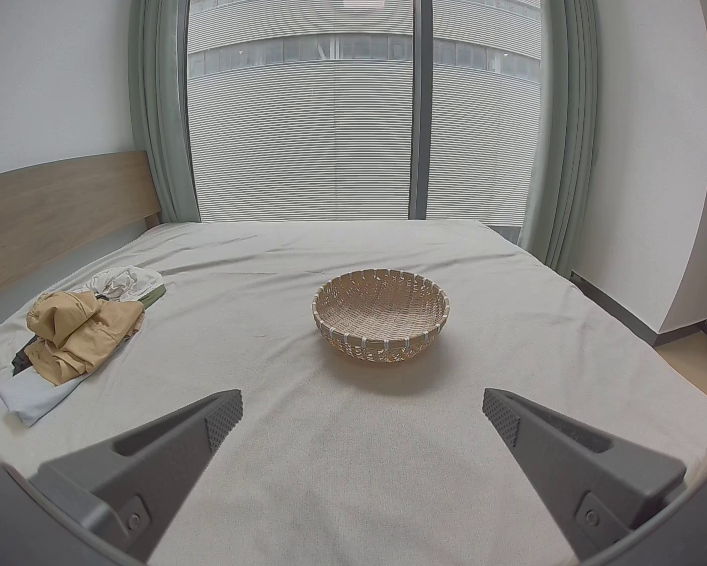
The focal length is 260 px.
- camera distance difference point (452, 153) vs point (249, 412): 3.0 feet.
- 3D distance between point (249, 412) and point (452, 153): 4.9 feet.
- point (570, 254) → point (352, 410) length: 5.8 feet.
